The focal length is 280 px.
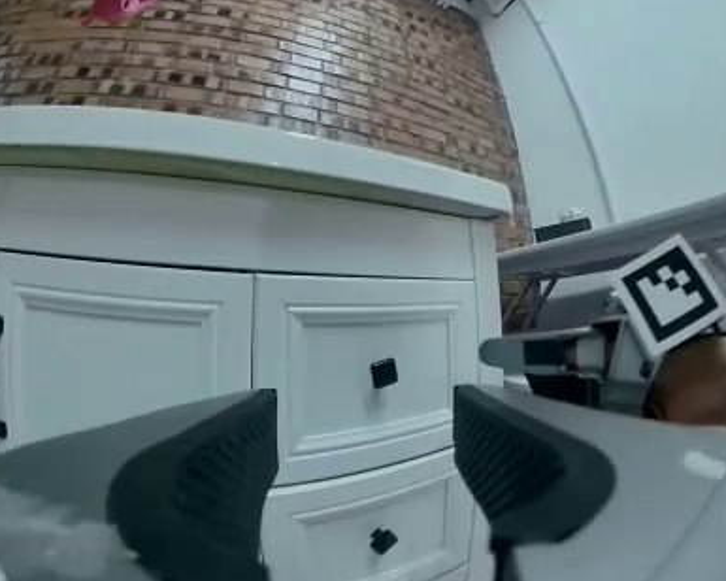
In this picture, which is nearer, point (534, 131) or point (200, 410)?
point (200, 410)

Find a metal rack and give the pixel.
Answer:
(655, 236)

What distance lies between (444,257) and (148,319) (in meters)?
0.347

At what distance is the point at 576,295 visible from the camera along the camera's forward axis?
0.968 meters

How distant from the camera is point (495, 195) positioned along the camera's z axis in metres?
0.375

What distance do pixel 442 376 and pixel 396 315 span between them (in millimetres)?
105

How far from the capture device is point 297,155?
260 millimetres

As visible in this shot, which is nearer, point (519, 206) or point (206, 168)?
point (206, 168)

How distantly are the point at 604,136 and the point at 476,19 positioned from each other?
3.998ft

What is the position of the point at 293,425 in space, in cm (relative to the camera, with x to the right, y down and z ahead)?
(-7.0, 14.1, 28.5)

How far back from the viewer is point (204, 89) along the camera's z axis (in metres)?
0.668

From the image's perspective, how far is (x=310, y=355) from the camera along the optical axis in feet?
0.968

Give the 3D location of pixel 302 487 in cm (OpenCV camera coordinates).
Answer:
(-6.2, 21.3, 28.1)

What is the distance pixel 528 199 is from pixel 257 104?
1189 mm

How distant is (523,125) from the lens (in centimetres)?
112.4

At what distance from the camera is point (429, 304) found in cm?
35.4

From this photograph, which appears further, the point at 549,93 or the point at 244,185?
the point at 549,93

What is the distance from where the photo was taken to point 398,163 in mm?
309
